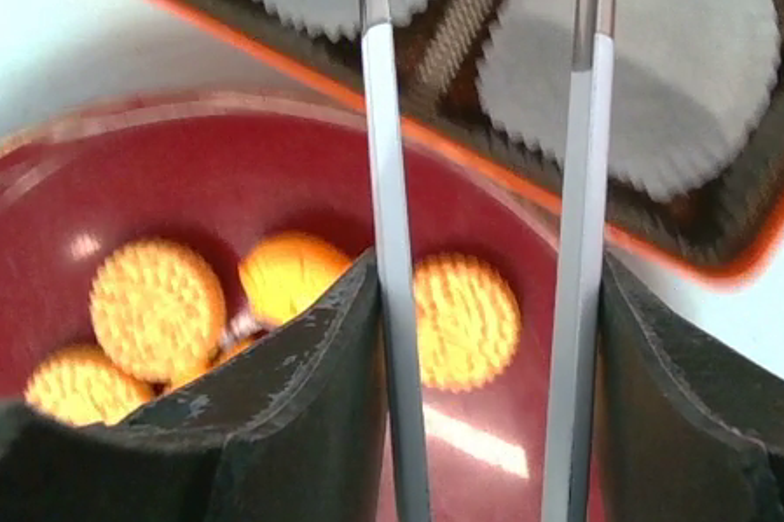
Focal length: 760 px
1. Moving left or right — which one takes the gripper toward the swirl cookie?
left
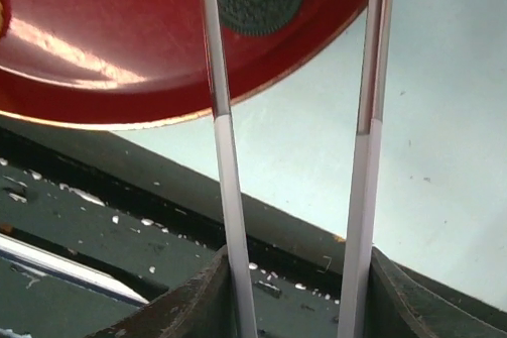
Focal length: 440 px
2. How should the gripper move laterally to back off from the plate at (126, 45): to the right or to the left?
right
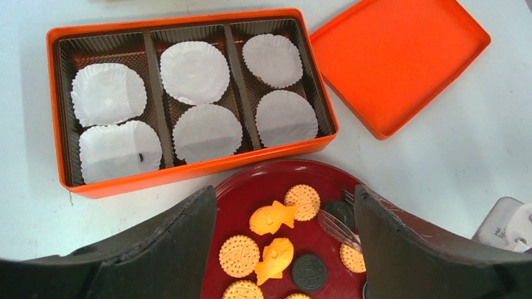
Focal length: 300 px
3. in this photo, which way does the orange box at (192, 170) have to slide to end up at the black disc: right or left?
right
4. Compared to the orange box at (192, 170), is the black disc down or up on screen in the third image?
down
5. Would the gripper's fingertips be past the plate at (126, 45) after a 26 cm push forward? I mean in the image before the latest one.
Yes.
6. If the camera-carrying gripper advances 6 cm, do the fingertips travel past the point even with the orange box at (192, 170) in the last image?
No.
